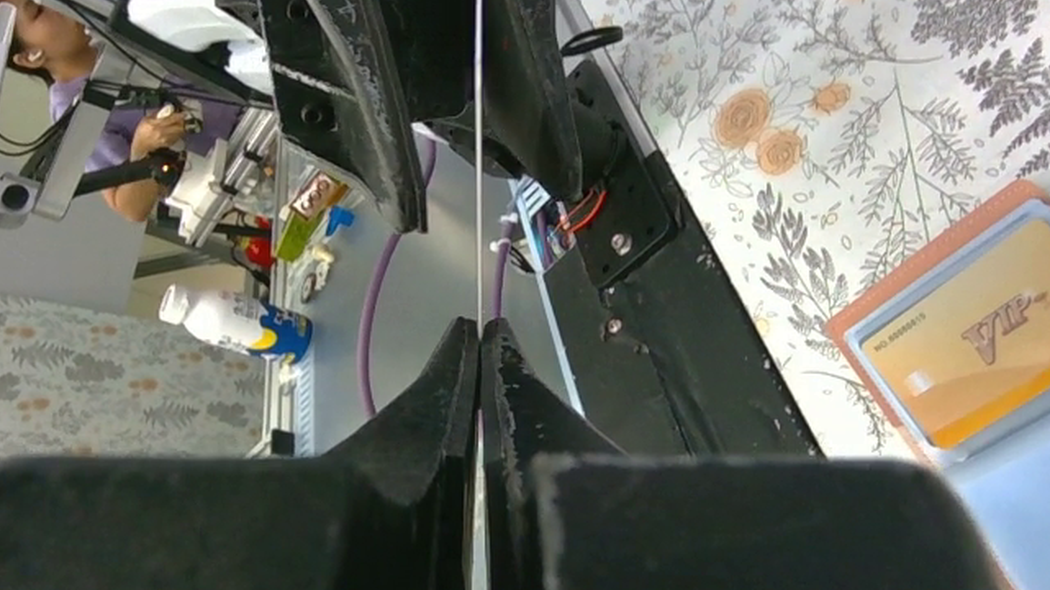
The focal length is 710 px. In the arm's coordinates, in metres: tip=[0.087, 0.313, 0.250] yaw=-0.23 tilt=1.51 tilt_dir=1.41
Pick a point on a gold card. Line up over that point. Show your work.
Gold card: pixel (1031, 315)
Where the gripper would land: (962, 510)
Gap right in the picture ≈ 0.052 m
Gap up in the picture ≈ 0.059 m
Picture right, in the arm's axes = (cos(yaw), sin(yaw)) = (cos(-0.23), sin(-0.23)) = (0.974, -0.228)
Picture up, in the arm's axes = (-sin(yaw), cos(yaw)) = (0.228, 0.974)
Move = gap right × picture right + gap up × picture up = 0.052 × (0.974, -0.228) + 0.059 × (0.228, 0.974) = (0.064, 0.046) m
New position = tip + move = (0.087, 0.313) + (0.064, 0.046) = (0.151, 0.359) m
Length of the move = √(0.064² + 0.046²) = 0.079 m
Lined up to begin with (within 0.02 m)? 0.079 ≥ 0.02, so no
